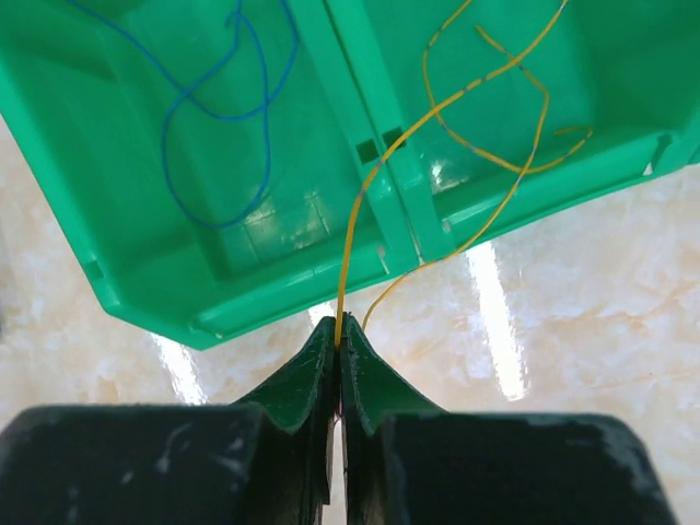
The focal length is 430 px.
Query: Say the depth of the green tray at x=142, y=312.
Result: 17.2cm.
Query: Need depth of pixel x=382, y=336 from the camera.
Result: 24.0cm.
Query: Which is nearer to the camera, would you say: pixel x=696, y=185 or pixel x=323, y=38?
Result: Pixel x=323, y=38.
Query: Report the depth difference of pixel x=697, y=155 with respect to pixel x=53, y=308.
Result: -7.6cm.
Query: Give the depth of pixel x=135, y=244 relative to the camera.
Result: 18.1cm.
